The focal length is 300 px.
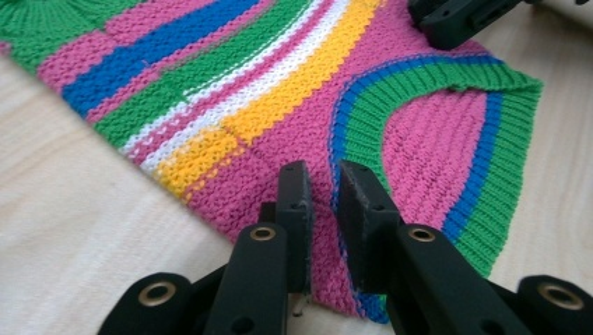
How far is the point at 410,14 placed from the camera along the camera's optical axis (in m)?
0.16

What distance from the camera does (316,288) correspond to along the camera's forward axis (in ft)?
0.29

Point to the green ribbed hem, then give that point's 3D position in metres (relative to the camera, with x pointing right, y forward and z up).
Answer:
(367, 126), at (0.028, 0.119, 0.016)

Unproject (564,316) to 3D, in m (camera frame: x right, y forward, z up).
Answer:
(0.045, 0.050, -0.025)

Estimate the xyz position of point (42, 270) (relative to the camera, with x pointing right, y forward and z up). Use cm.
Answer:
(-8.0, 9.4, -3.2)

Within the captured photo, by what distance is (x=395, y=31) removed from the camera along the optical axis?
0.16 m

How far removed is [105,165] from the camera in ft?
0.37

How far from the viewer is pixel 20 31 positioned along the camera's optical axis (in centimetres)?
12.5

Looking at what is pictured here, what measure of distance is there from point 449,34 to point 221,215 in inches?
5.58

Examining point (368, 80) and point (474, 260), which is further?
point (368, 80)

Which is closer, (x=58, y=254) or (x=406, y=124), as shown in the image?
(x=58, y=254)

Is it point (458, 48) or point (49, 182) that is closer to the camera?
point (49, 182)

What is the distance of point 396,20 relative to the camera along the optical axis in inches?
6.47

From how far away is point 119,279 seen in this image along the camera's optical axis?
0.318ft

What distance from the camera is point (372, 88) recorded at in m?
0.13

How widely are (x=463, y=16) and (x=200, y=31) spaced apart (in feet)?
0.41

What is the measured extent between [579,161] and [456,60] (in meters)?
0.08

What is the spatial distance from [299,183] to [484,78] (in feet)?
0.42
